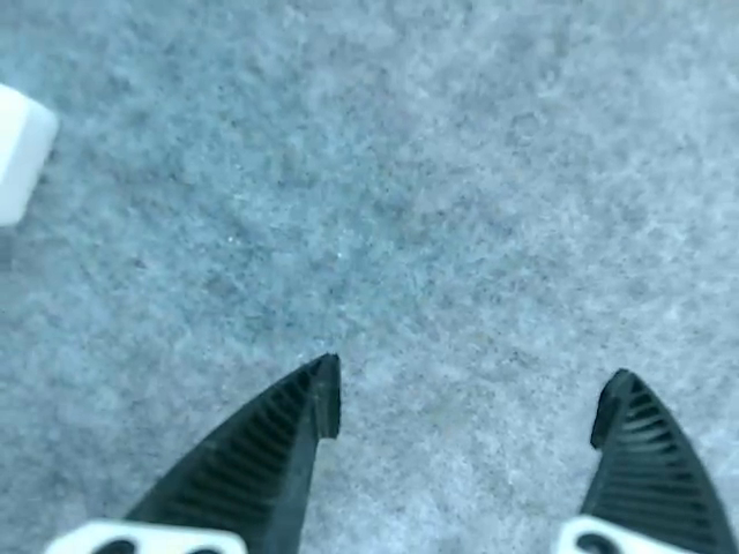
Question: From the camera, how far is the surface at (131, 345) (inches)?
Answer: ~5.0 inches

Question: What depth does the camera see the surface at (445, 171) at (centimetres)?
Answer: ~12.9 centimetres

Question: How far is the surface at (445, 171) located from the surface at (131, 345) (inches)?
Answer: ~3.5 inches

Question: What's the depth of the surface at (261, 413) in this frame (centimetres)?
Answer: ~10.0 centimetres

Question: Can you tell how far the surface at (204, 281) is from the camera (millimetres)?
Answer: ~127 millimetres

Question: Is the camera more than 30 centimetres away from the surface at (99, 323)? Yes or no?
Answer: no

